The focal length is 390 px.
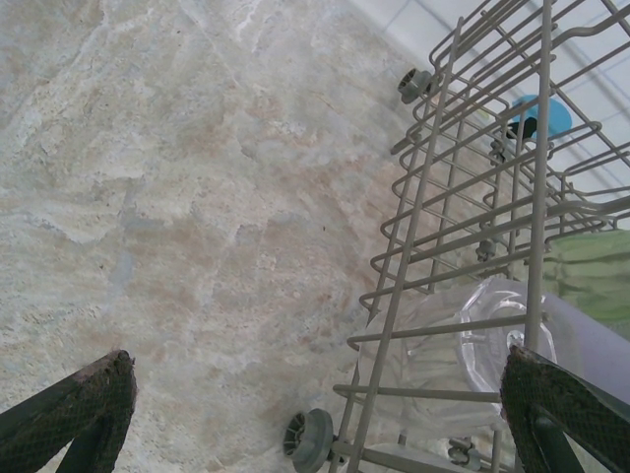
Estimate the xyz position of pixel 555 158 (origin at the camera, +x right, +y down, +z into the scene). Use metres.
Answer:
(0.342, -0.113, 0.540)

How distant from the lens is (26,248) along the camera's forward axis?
0.20 meters

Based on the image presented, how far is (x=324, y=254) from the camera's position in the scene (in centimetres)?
29.5

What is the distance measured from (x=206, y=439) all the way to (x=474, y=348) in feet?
0.50

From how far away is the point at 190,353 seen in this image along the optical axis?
22.5cm

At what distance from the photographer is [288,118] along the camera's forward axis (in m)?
0.32

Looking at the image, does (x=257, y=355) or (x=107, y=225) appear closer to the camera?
(x=107, y=225)

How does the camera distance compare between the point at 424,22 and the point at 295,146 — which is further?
the point at 424,22

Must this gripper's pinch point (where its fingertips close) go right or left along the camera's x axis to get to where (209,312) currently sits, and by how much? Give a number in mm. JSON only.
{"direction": "left", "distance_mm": 66}

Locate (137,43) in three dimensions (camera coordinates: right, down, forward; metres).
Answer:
(-0.124, -0.137, 0.268)

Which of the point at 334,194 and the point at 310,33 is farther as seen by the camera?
the point at 310,33

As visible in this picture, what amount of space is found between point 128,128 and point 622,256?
15.11 inches

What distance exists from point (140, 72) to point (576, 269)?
0.38 m

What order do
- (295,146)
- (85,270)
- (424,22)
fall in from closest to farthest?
1. (85,270)
2. (295,146)
3. (424,22)

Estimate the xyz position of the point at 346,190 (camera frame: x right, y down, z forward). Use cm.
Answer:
(2.8, -4.0, 32.6)

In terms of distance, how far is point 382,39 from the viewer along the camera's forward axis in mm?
421

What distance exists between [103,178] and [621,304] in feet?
1.27

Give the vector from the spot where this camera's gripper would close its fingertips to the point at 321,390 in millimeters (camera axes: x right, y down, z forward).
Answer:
(4, 70, 164)

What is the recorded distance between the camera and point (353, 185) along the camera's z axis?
1.088ft

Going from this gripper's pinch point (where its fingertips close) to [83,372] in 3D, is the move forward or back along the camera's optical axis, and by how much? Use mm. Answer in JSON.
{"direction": "back", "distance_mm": 18}

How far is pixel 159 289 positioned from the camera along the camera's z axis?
0.23 m

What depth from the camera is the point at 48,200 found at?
212 millimetres

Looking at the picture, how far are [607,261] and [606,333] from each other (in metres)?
0.10

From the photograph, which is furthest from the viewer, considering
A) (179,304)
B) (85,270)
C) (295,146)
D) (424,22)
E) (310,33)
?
(424,22)

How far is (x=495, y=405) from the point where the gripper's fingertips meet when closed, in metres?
0.10

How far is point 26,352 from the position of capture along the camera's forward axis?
187mm

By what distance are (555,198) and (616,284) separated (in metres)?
0.22
